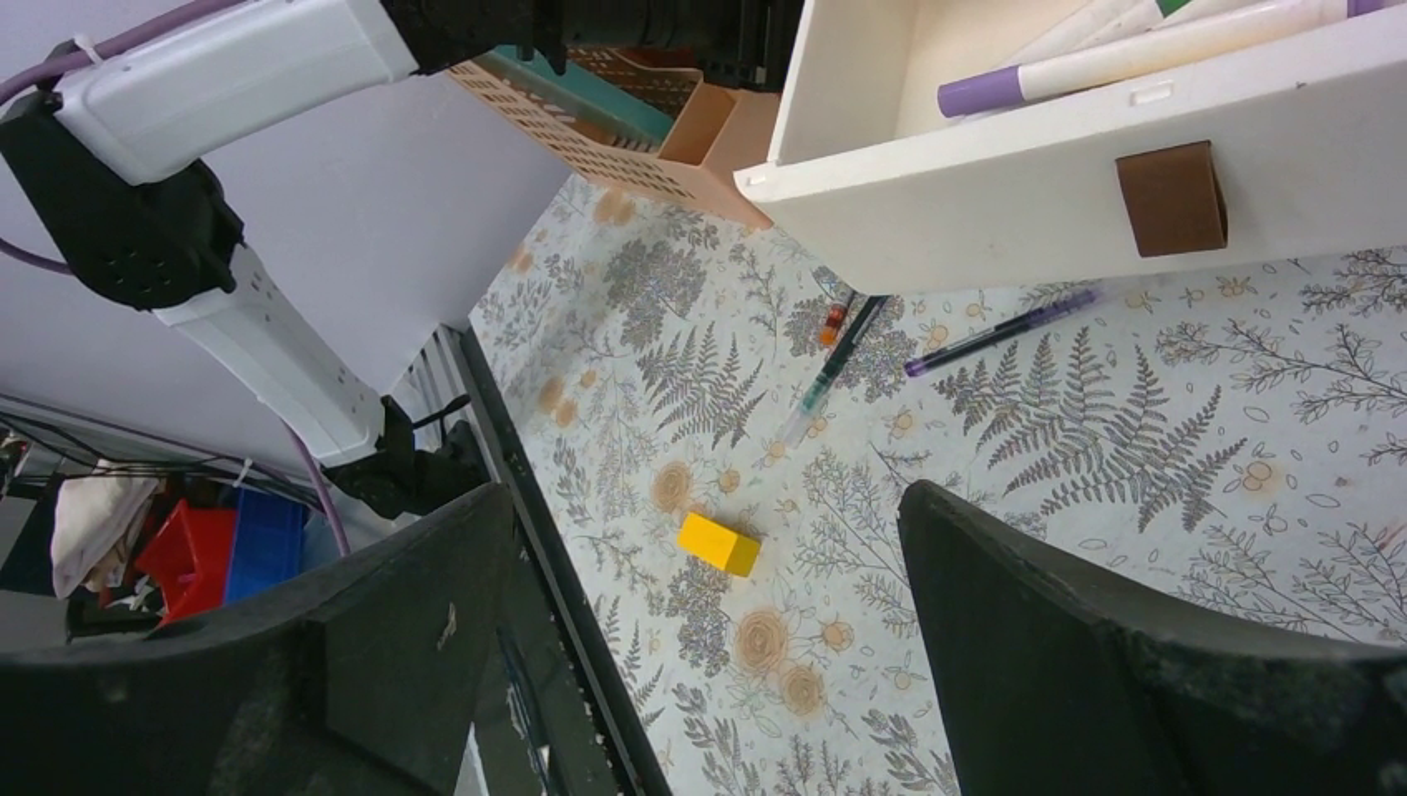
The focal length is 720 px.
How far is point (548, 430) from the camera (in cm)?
69.0
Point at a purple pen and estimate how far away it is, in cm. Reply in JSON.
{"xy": [1087, 297], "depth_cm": 38.8}
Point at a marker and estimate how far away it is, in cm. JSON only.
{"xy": [1188, 42], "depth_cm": 21.1}
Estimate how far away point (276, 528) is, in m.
0.97
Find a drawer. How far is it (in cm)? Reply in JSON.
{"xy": [929, 203], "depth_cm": 21.6}
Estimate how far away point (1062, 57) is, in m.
0.24
